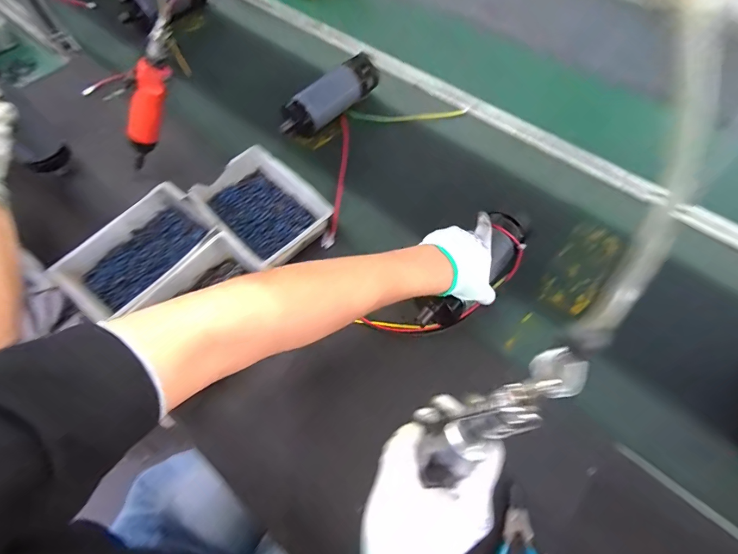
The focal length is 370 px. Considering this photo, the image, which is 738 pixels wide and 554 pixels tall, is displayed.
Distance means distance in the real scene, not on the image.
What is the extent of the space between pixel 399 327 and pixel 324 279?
0.21 m

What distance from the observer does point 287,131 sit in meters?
0.70

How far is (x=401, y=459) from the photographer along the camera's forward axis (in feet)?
0.94

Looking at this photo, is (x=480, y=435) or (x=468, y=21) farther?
(x=468, y=21)

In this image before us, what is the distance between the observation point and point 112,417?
0.24 m

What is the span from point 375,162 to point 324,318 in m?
0.41

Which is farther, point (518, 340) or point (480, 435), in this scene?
point (518, 340)

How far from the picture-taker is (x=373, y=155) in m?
0.67

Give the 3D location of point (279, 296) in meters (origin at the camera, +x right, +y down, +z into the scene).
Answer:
(-0.077, 0.017, 0.314)

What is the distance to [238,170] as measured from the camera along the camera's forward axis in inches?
24.77

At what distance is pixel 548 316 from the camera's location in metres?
0.54

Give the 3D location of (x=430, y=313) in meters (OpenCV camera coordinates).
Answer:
(0.082, 0.048, 0.486)

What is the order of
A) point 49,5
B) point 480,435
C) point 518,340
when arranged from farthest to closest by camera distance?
point 49,5
point 518,340
point 480,435

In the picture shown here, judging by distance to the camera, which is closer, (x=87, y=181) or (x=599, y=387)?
(x=599, y=387)

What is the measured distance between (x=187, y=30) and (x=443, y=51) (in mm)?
749

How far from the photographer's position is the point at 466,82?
1.22 metres

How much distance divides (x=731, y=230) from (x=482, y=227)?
0.51 meters

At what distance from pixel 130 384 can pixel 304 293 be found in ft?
0.46

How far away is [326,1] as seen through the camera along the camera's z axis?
1072mm

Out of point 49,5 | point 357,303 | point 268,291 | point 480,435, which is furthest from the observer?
point 49,5

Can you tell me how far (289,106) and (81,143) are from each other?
16.50 inches

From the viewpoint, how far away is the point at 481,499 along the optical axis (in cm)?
27.4

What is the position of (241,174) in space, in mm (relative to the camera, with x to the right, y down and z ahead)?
(-221, -178, 635)
